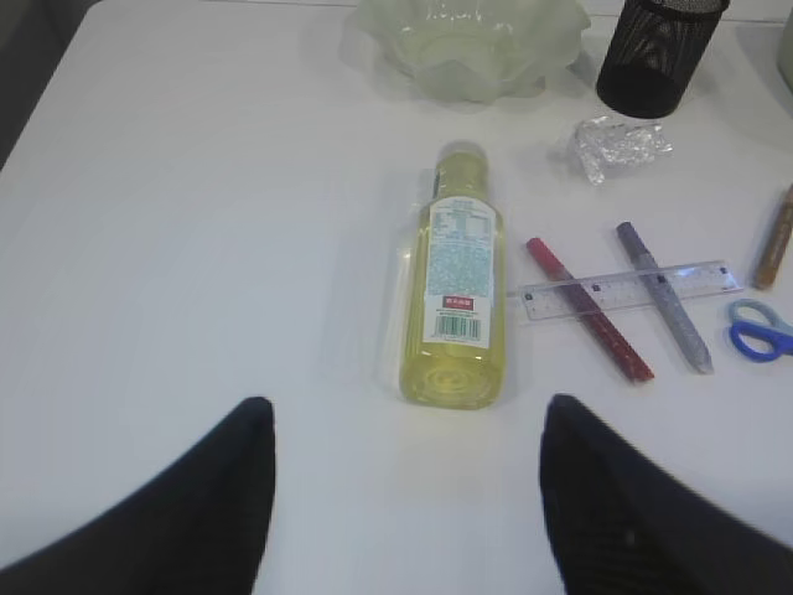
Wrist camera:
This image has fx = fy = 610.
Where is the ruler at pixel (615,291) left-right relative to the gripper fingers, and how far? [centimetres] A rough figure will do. Something like 15 cm to the right.
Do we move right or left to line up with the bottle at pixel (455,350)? Confirmed: right.
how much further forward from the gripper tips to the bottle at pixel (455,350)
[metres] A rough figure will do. The bottle at pixel (455,350) is 0.20 m ahead.
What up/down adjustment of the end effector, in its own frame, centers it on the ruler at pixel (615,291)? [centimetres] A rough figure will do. The up/down offset of the ruler at pixel (615,291) from the tool axis, in the end effector's frame, is 9 cm down.
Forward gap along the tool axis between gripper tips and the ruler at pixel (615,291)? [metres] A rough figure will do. Something like 0.30 m.
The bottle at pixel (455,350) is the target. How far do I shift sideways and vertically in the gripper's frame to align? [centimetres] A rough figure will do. Go 3 cm to the right and 9 cm down.
